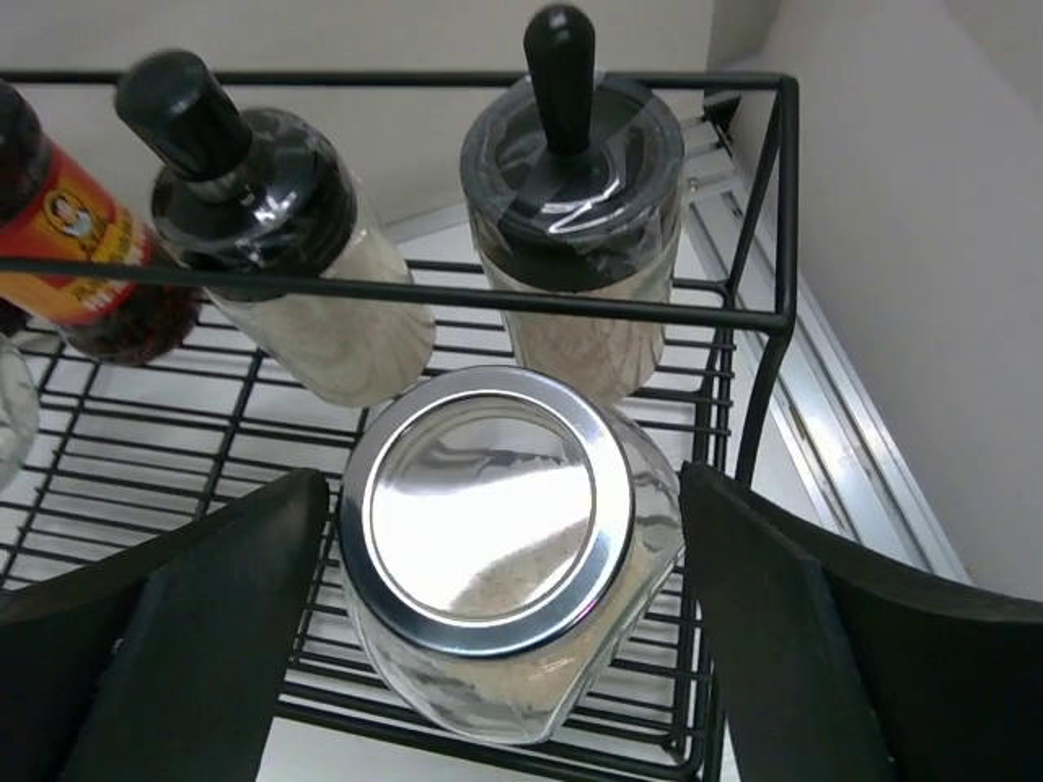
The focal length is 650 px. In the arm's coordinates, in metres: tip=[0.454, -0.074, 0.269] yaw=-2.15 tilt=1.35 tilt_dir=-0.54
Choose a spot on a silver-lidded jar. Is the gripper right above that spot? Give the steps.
Silver-lidded jar: pixel (512, 538)
Where the gripper would land: (503, 481)
Gap right in the picture ≈ 0.002 m
Gap up in the picture ≈ -0.013 m
Picture right, in the arm's axes = (cos(yaw), sin(yaw)) = (cos(-2.15), sin(-2.15)) = (-0.547, -0.837)
Picture up, in the arm's axes = (-sin(yaw), cos(yaw)) = (0.837, -0.547)
Move = gap right × picture right + gap up × picture up = 0.002 × (-0.547, -0.837) + (-0.013) × (0.837, -0.547) = (-0.012, 0.005) m
Goal = tip + move = (0.454, -0.074) + (-0.012, 0.005) = (0.442, -0.069) m
Distance to move = √((-0.012)² + 0.005²) = 0.013 m
Lined up (within 0.02 m)? 0.013 < 0.02, so yes
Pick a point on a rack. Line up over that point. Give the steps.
Rack: pixel (139, 455)
Where the gripper would land: (503, 481)
Gap right in the picture ≈ -0.302 m
Gap up in the picture ≈ 0.116 m
Picture right, in the arm's axes = (cos(yaw), sin(yaw)) = (cos(-2.15), sin(-2.15)) = (-0.547, -0.837)
Picture up, in the arm's axes = (-sin(yaw), cos(yaw)) = (0.837, -0.547)
Move = gap right × picture right + gap up × picture up = -0.302 × (-0.547, -0.837) + 0.116 × (0.837, -0.547) = (0.262, 0.189) m
Goal = tip + move = (0.454, -0.074) + (0.262, 0.189) = (0.716, 0.115) m
Distance to move = √(0.262² + 0.189²) = 0.323 m
Lined up before moving (within 0.02 m)? 0.323 ≥ 0.02, so no
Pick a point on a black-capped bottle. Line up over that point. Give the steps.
Black-capped bottle: pixel (255, 196)
Where the gripper would land: (503, 481)
Gap right in the picture ≈ -0.068 m
Gap up in the picture ≈ 0.081 m
Picture right, in the arm's axes = (cos(yaw), sin(yaw)) = (cos(-2.15), sin(-2.15)) = (-0.547, -0.837)
Picture up, in the arm's axes = (-sin(yaw), cos(yaw)) = (0.837, -0.547)
Move = gap right × picture right + gap up × picture up = -0.068 × (-0.547, -0.837) + 0.081 × (0.837, -0.547) = (0.105, 0.013) m
Goal = tip + move = (0.454, -0.074) + (0.105, 0.013) = (0.559, -0.061) m
Distance to move = √(0.105² + 0.013²) = 0.106 m
Lined up before moving (within 0.02 m)? 0.106 ≥ 0.02, so no
